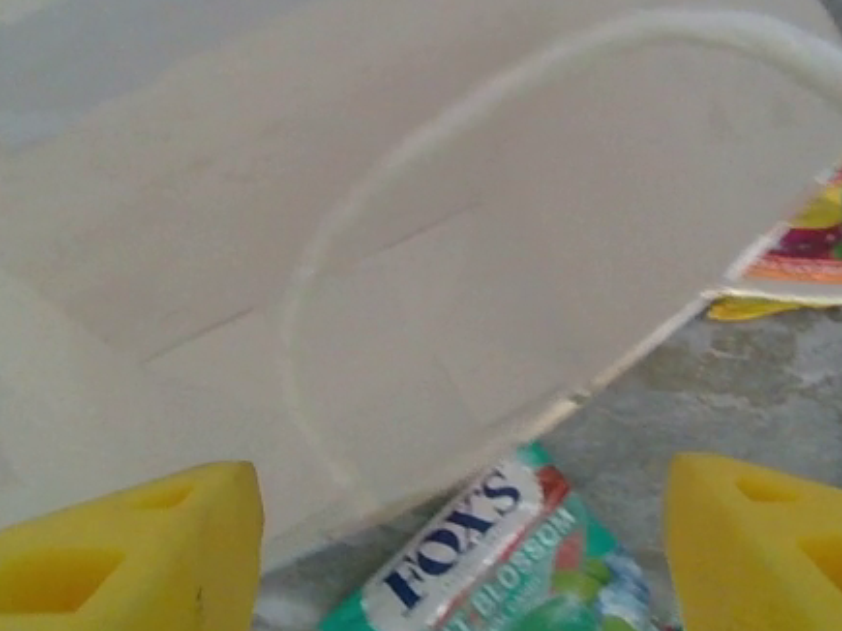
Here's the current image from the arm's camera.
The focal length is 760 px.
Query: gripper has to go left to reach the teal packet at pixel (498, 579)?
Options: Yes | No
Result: No
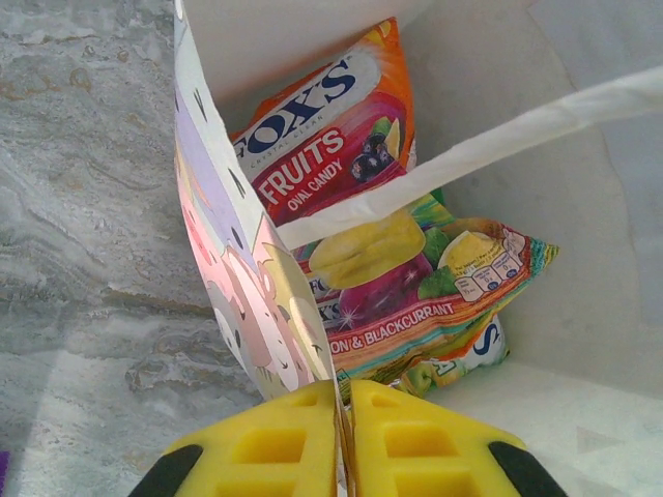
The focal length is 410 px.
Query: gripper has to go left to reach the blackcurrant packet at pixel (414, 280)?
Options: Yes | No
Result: No
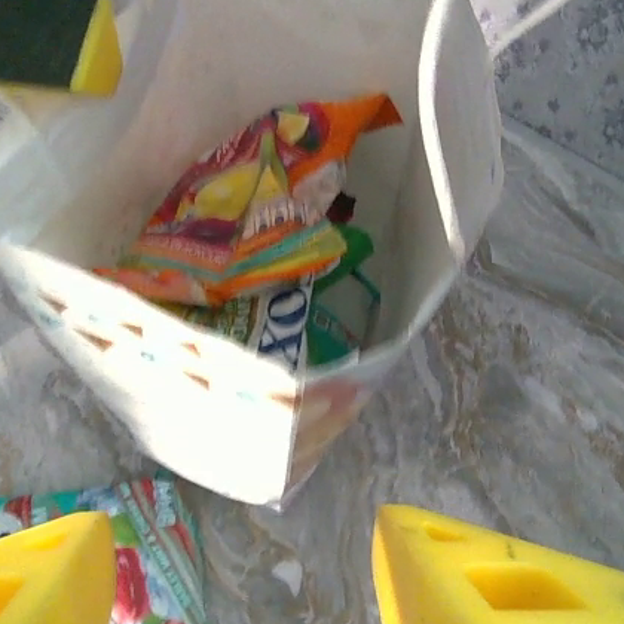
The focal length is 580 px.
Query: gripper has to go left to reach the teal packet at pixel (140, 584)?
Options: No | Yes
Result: Yes
